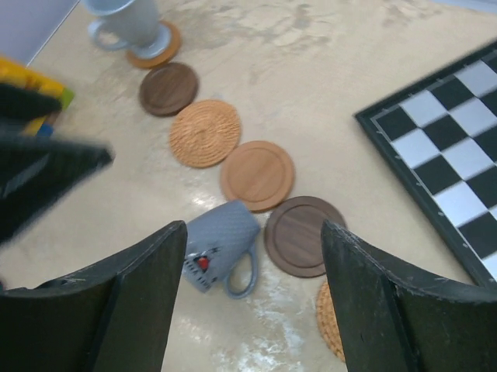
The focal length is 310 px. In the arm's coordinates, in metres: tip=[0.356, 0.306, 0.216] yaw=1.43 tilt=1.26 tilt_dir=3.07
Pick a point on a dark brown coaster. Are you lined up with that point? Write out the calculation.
Dark brown coaster: pixel (292, 234)
Spot straight below the gripper: (289, 273)
Error right in the image: about 0.004 m
Error up in the image: about 0.041 m
Image right, in the arm's axes = (cos(yaw), sin(yaw)) = (cos(1.43), sin(1.43)) = (0.140, 0.990)
Image up, in the arm's axes = (-sin(yaw), cos(yaw)) = (-0.990, 0.140)
Move = error right * image right + error up * image up = 0.004 * (0.140, 0.990) + 0.041 * (-0.990, 0.140) = (-0.040, 0.010) m
New position = tip + move = (0.356, 0.306) + (-0.040, 0.010) = (0.316, 0.316) m
Length of the move = sqrt((-0.040)^2 + 0.010^2) = 0.041 m
Lined up (within 0.02 m)? 0.041 >= 0.02, so no
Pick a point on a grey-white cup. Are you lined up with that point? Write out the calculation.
Grey-white cup: pixel (133, 19)
Spot straight below the gripper: (289, 273)
Error right in the image: about -0.175 m
Error up in the image: about 0.304 m
Image right, in the arm's axes = (cos(yaw), sin(yaw)) = (cos(1.43), sin(1.43)) = (0.140, 0.990)
Image up, in the arm's axes = (-sin(yaw), cos(yaw)) = (-0.990, 0.140)
Move = error right * image right + error up * image up = -0.175 * (0.140, 0.990) + 0.304 * (-0.990, 0.140) = (-0.325, -0.131) m
New position = tip + move = (0.356, 0.306) + (-0.325, -0.131) = (0.031, 0.175) m
Length of the move = sqrt((-0.325)^2 + (-0.131)^2) = 0.350 m
Lined up (within 0.02 m)? 0.350 >= 0.02, so no
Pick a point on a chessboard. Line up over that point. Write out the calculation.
Chessboard: pixel (433, 129)
Spot straight below the gripper: (289, 273)
Error right in the image: about 0.163 m
Error up in the image: about 0.144 m
Image right, in the arm's axes = (cos(yaw), sin(yaw)) = (cos(1.43), sin(1.43)) = (0.140, 0.990)
Image up, in the arm's axes = (-sin(yaw), cos(yaw)) = (-0.990, 0.140)
Move = error right * image right + error up * image up = 0.163 * (0.140, 0.990) + 0.144 * (-0.990, 0.140) = (-0.120, 0.182) m
New position = tip + move = (0.356, 0.306) + (-0.120, 0.182) = (0.236, 0.488) m
Length of the move = sqrt((-0.120)^2 + 0.182^2) = 0.218 m
Lined up before moving (within 0.02 m)? 0.218 >= 0.02, so no
